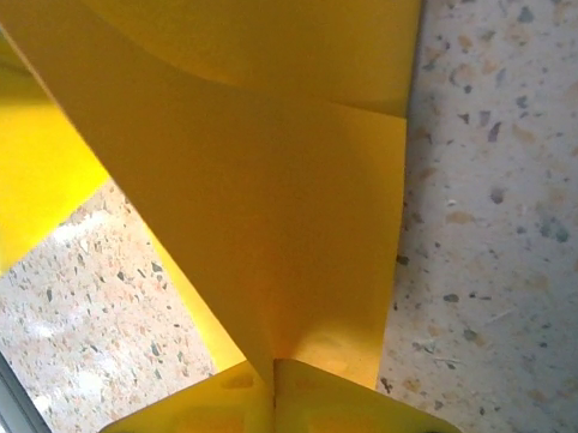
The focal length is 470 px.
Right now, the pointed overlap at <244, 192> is 40 mm from the gripper tips.
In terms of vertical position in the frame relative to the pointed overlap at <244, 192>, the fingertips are further down.
